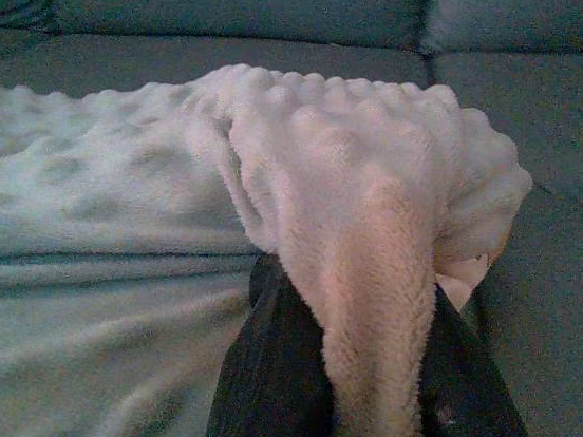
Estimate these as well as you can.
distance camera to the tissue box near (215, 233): not visible
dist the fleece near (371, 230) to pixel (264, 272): 28 mm
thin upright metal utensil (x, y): not found
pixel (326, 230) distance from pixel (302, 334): 17 mm
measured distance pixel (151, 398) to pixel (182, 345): 13 mm
